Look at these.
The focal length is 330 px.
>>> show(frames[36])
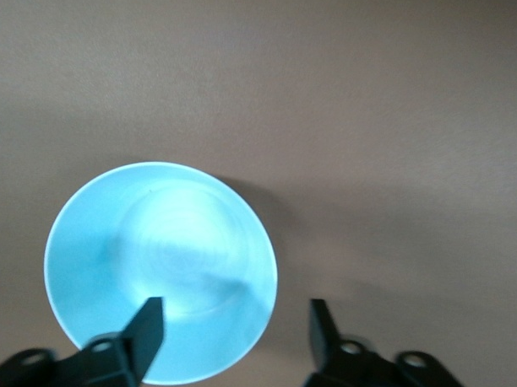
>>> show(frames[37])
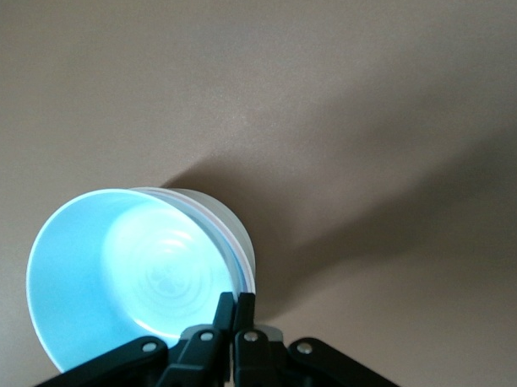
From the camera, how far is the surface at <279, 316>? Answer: 23.4 cm
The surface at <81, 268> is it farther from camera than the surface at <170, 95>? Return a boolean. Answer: False
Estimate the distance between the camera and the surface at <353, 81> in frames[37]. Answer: 19.0 cm
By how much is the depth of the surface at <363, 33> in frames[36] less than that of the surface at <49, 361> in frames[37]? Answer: 10.4 cm
